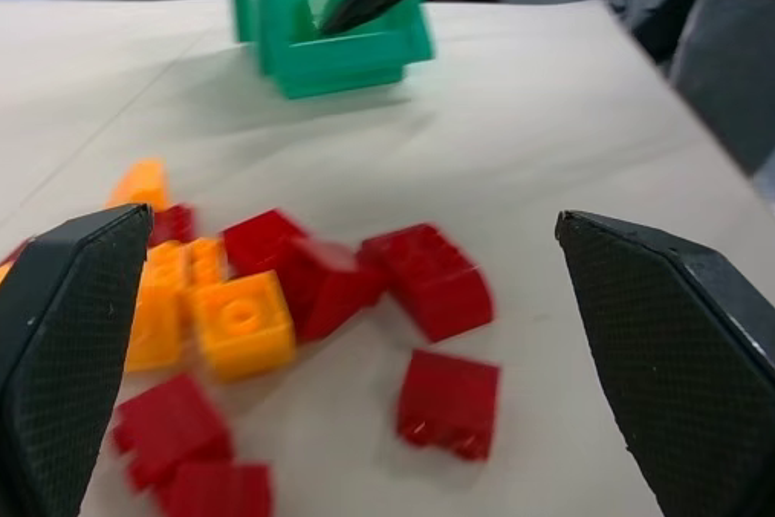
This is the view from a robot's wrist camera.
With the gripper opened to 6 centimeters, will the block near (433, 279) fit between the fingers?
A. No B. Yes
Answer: B. Yes
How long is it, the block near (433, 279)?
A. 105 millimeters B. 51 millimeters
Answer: B. 51 millimeters
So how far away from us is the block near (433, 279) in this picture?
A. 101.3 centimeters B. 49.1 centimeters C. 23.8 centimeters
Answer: C. 23.8 centimeters
